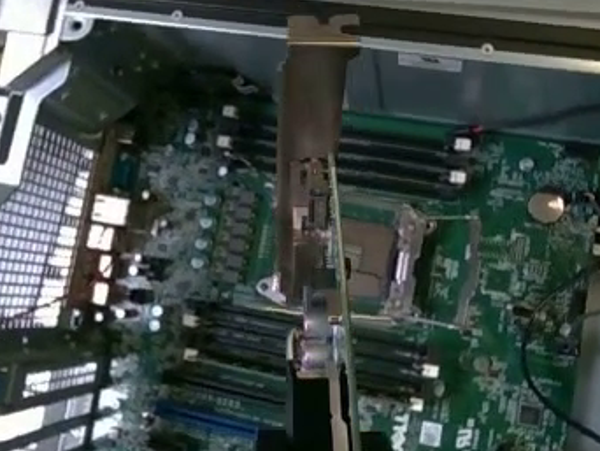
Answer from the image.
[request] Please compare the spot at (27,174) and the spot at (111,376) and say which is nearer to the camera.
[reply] spot at (27,174)
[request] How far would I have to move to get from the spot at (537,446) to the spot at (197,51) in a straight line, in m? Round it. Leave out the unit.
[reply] 0.30
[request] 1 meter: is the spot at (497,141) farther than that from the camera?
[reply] Nope
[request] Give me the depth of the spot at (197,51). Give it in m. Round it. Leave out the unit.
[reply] 0.37
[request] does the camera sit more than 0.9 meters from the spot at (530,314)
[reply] Nope
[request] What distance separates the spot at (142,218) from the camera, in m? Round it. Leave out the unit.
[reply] 0.46
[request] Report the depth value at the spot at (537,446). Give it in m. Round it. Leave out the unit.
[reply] 0.41
